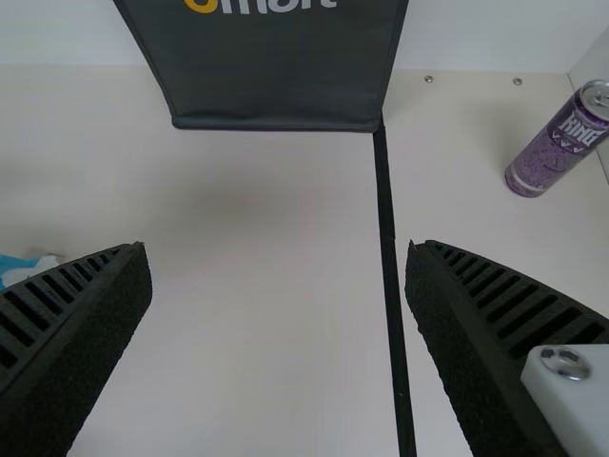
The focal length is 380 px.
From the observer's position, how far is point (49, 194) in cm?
49.3

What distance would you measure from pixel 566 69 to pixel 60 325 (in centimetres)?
75.0

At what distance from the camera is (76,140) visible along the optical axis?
530 mm

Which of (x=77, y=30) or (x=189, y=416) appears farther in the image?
(x=77, y=30)

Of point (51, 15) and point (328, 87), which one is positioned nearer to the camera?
point (328, 87)

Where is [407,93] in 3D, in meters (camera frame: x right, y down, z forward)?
(0.158, -0.207, 0.576)

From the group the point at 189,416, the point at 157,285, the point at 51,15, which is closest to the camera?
the point at 189,416

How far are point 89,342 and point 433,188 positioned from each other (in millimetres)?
485

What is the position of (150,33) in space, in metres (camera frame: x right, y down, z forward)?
(-0.169, -0.212, 0.404)

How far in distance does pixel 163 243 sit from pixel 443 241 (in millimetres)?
353

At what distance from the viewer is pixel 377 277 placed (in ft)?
1.484

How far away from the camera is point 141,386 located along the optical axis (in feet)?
1.307

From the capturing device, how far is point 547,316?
76 mm

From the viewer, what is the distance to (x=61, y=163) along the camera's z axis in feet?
1.686

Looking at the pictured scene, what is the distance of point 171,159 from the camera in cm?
51.8

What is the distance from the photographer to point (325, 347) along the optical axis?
418 mm

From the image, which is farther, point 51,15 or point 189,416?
point 51,15

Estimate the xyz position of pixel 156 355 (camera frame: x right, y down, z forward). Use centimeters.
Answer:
(-16.5, 14.1, 41.1)

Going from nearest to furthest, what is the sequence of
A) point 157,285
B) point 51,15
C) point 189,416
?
point 189,416, point 157,285, point 51,15

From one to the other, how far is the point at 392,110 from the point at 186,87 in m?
0.295

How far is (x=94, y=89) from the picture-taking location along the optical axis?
570 millimetres

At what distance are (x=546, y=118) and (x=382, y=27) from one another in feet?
1.085

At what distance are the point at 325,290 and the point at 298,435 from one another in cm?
15.6
